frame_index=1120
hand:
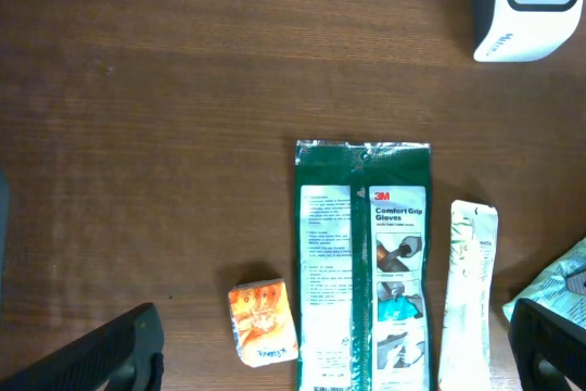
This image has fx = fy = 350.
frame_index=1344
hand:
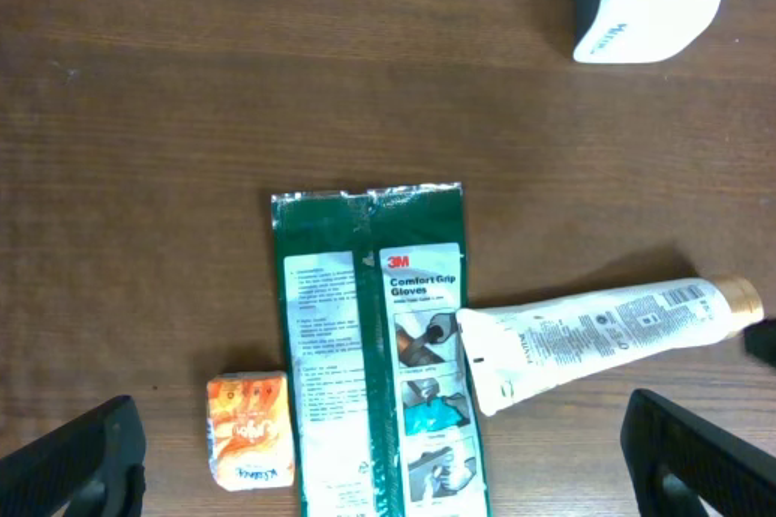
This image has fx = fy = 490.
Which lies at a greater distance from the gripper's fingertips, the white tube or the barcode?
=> barcode
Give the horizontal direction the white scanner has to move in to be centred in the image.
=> left
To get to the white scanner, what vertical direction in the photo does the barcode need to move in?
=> up
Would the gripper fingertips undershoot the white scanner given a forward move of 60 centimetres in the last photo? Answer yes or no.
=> no
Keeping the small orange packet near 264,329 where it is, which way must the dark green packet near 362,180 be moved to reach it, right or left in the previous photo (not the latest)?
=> left
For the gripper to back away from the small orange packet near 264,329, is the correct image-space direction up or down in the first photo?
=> up
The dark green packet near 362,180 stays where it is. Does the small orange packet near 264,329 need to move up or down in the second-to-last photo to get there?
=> up
